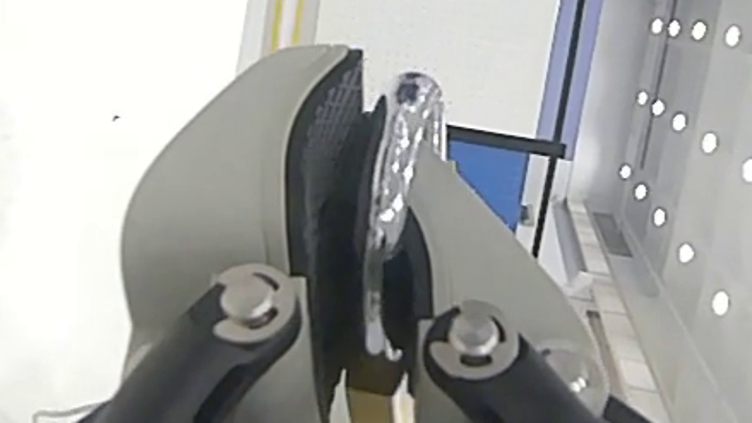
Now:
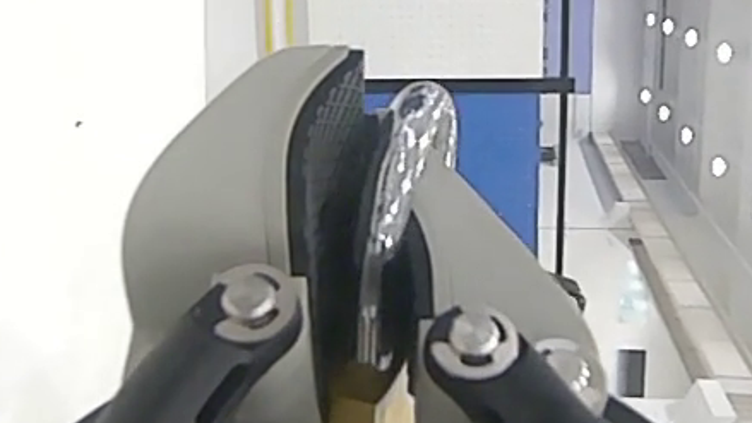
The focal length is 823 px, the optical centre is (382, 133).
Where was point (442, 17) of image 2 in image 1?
[447, 63]
